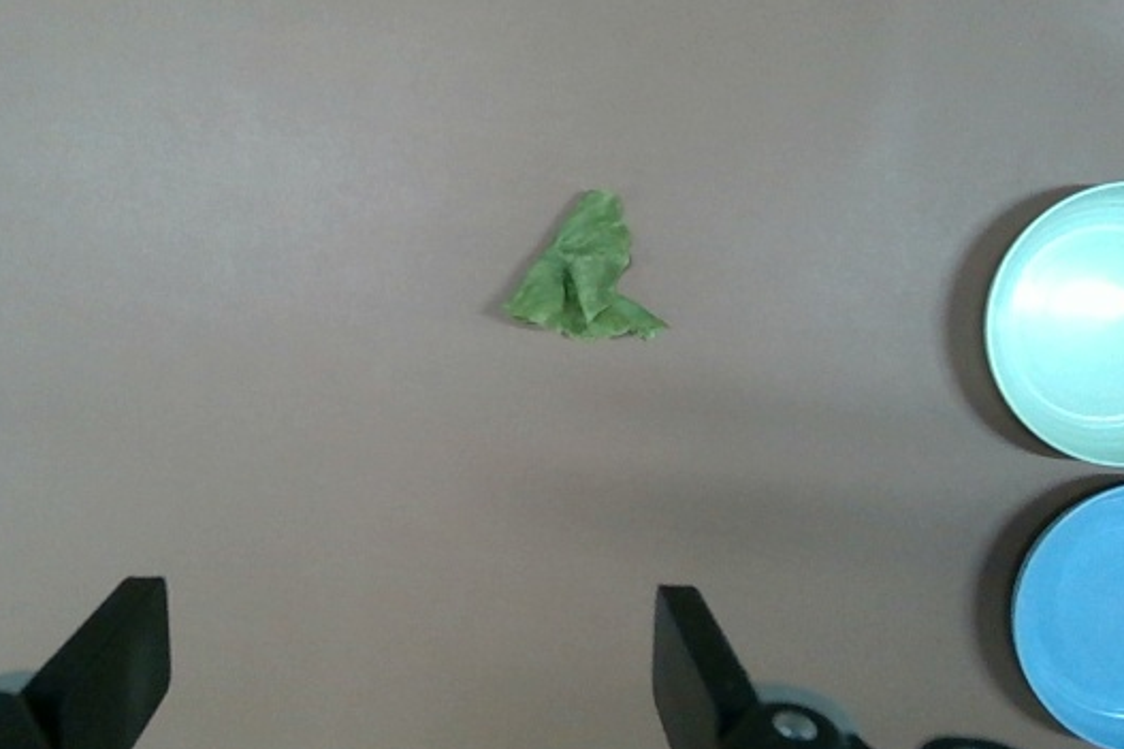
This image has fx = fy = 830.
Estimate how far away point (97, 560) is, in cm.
61.0
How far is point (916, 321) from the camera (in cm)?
59.3
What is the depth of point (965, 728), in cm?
60.2
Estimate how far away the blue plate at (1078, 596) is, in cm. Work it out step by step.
True size ~ 16.1 cm
Edge pixels: (1076, 506), (1076, 732)
Size in the image = 732 - 506 = 226 px
Depth = focal length * true size / size in the image = 830 * 16.1 / 226 = 59.1 cm
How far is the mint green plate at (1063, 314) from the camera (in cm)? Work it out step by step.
True size ~ 17.4 cm
Edge pixels: (1063, 201), (1063, 451)
Size in the image = 451 - 201 = 250 px
Depth = focal length * true size / size in the image = 830 * 17.4 / 250 = 57.8 cm
